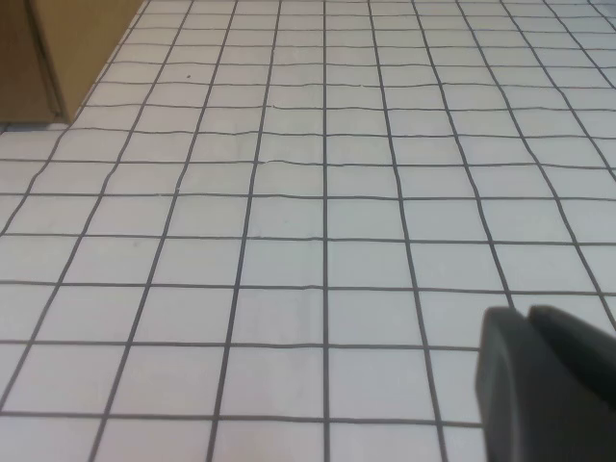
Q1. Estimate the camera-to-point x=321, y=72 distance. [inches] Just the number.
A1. 19.5

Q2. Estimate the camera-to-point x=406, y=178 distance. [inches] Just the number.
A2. 14.9

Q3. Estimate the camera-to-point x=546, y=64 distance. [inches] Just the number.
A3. 19.6

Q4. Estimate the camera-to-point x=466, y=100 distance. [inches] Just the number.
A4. 17.9

